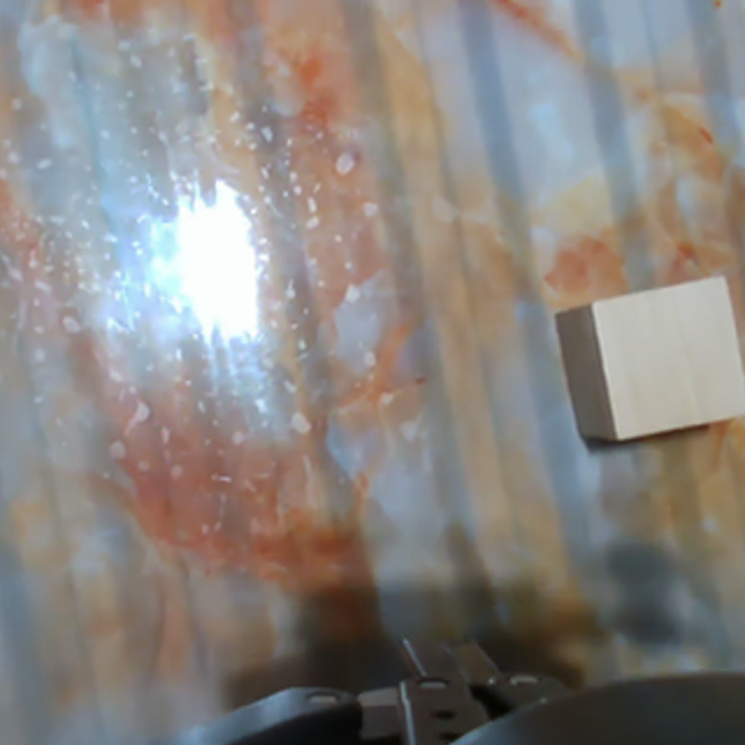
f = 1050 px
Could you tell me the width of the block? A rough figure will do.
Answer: Probably around 6 cm.
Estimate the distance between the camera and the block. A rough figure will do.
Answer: That's 37 cm.
